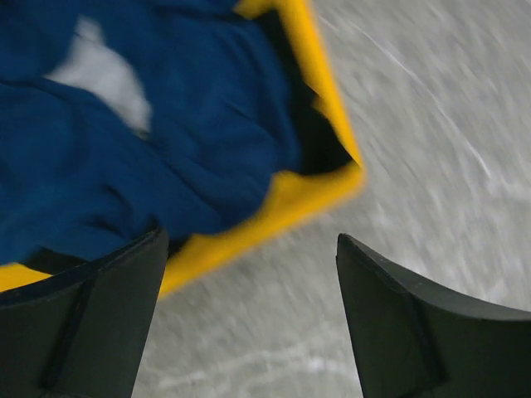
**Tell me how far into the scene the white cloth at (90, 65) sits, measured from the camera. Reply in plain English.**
The depth at the white cloth at (90, 65) is 19.9 centimetres.

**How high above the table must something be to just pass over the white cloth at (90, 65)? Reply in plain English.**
The top of the white cloth at (90, 65) is 6.3 centimetres above the table.

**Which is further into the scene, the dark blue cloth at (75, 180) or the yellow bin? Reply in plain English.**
Of the dark blue cloth at (75, 180) and the yellow bin, the more distant from the viewpoint is the yellow bin.

